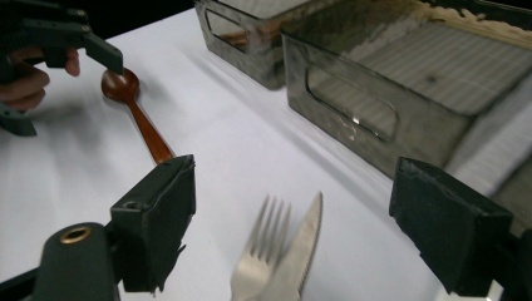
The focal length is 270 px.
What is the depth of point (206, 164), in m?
0.23
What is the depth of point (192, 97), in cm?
30.4
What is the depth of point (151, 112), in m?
0.30
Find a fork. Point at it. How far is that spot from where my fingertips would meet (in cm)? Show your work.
Where the fingertips would meet: at (287, 166), depth ≈ 11.2 cm
Fork: at (264, 250), depth ≈ 17.4 cm
Forward = object depth − fingertip depth = 17.4 − 11.2 = 6.2 cm
Right of the fingertips ≈ -1.0 cm
Down from the fingertips ≈ 5.7 cm
Distance = √(forward² + right² + down²) = √(6.2² + (-1.0)² + 5.7²) = 8.5 cm
